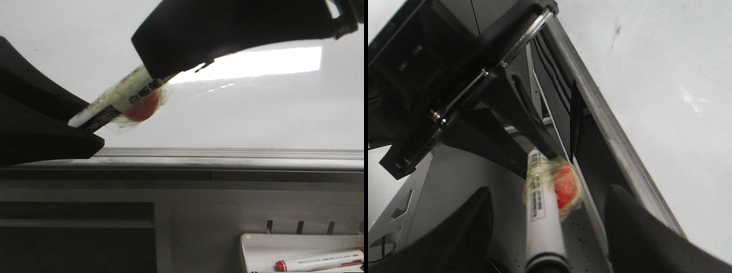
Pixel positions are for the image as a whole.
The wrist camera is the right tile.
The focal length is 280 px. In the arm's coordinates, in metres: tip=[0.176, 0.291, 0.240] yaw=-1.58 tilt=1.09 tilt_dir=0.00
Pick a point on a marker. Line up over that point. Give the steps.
Marker: at (543, 222)
Going straight down, the gripper lands at: (554, 206)
Offset right in the image ≈ -0.004 m
Offset up in the image ≈ -0.008 m
Image right, in the arm's axes = (cos(yaw), sin(yaw)) = (cos(-1.58), sin(-1.58)) = (-0.009, -1.000)
Image up, in the arm's axes = (-sin(yaw), cos(yaw)) = (1.000, -0.009)
Move = offset right · image right + offset up · image up = -0.004 · (-0.009, -1.000) + (-0.008) · (1.000, -0.009) = (-0.008, 0.004) m
Goal = tip + move = (0.176, 0.291) + (-0.008, 0.004) = (0.168, 0.295) m
Distance to move = √((-0.008)² + 0.004²) = 0.009 m
Lined up before the move (within 0.02 m)? 0.009 < 0.02, so yes
